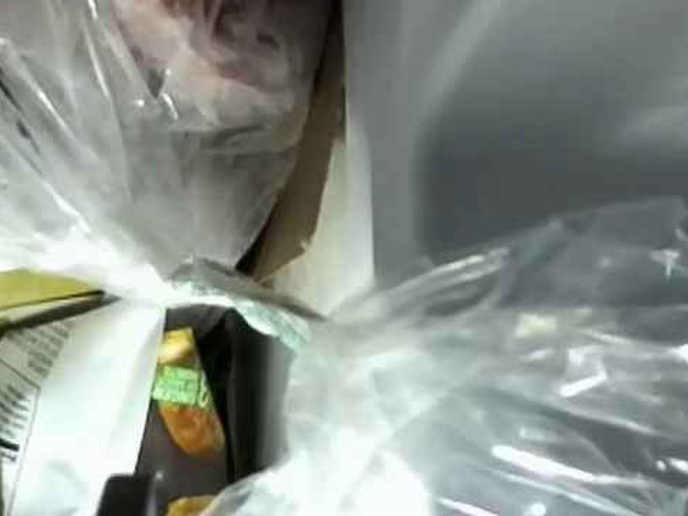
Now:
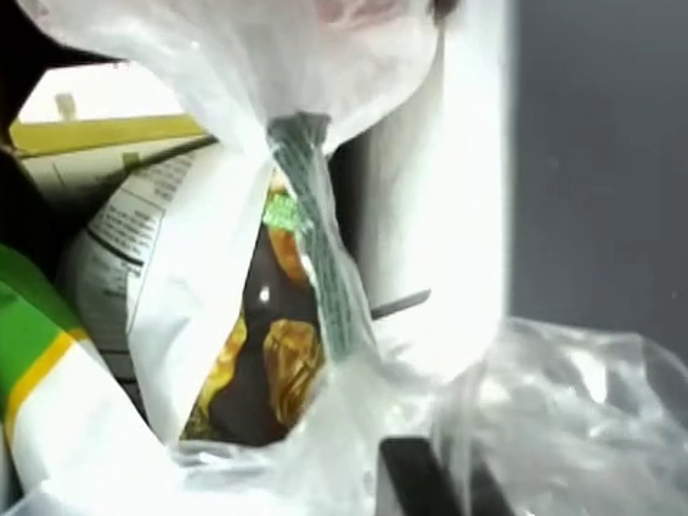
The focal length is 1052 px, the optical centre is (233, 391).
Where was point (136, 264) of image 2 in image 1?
[11, 448]
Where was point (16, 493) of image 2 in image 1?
out of view
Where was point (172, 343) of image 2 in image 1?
out of view
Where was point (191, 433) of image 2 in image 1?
out of view
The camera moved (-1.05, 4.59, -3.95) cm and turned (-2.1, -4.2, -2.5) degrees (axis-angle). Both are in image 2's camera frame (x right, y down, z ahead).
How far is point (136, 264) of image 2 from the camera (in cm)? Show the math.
In image 1: (11, 448)
Lens distortion: small
Without the rotation = (11, 448) rotated by (2.1, 4.2, 2.5) degrees = (89, 401)
Parallax in y = 401 - 264 = 137 px
Pixels from centre = 401 - 391 = 10 px
Depth = (focal length * move down - pixels from centre * move ahead) / parallax = (1052 * 4.59 - 10 * (-3.95)) / 137 = (4828.68 - (-39.5)) / 137 = 4868.18 / 137 = 35.5 cm
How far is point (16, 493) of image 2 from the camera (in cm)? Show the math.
In image 1: out of view, so can't triangulate
Estimated depth: about 39.6 cm
